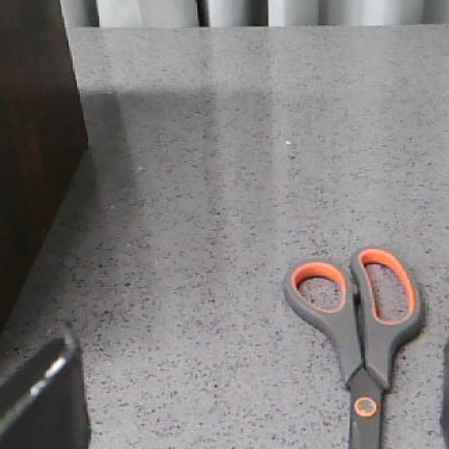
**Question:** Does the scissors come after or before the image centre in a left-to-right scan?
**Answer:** after

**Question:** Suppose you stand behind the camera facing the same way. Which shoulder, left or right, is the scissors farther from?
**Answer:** left

